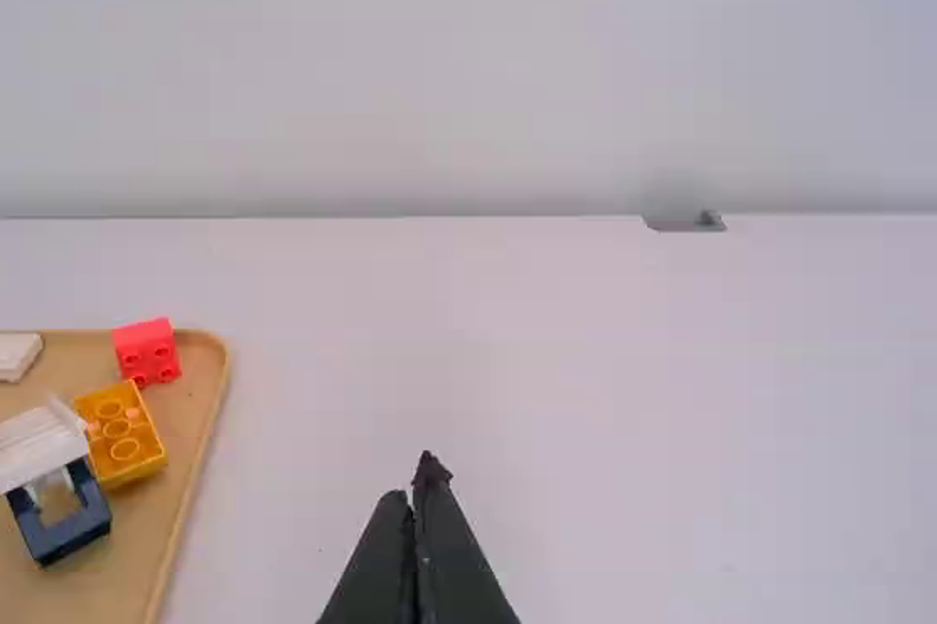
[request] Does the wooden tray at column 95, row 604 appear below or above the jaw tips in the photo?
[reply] The wooden tray at column 95, row 604 appears below the jaw tips in the photo.
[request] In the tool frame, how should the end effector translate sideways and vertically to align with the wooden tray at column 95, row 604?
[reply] It's 13.3cm to the left and 16.9cm down.
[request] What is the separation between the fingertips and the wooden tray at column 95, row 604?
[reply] 24.4cm in a straight line.
